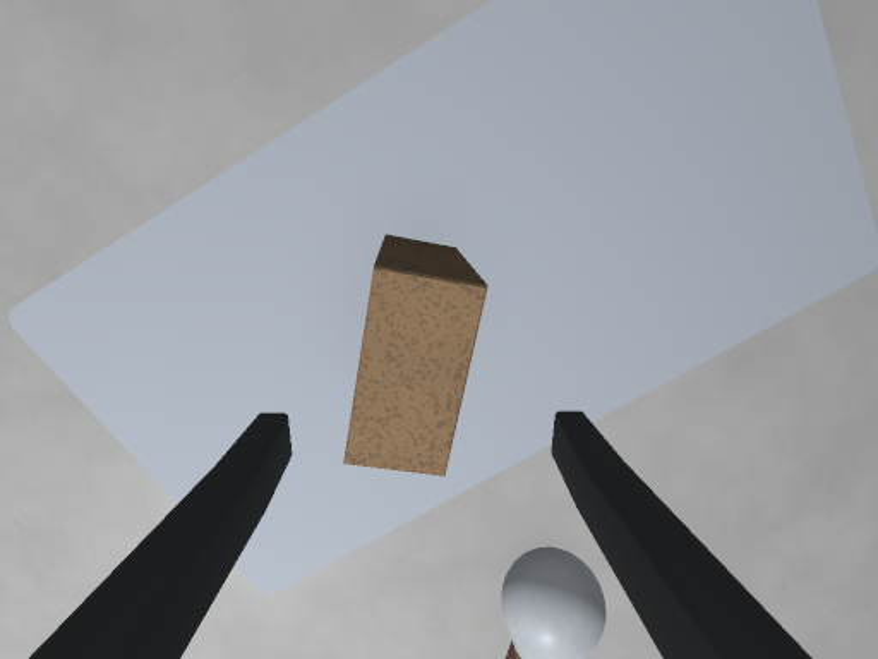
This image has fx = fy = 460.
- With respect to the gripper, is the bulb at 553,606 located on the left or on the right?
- Right.
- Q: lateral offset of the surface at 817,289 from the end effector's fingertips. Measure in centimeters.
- 21.5 cm to the right.
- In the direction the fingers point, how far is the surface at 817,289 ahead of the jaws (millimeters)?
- 135 mm.
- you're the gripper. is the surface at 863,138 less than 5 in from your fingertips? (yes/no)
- No.
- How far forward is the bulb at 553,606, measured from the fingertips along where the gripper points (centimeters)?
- 7.6 cm.
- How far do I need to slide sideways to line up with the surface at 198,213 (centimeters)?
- 10.5 cm to the left.
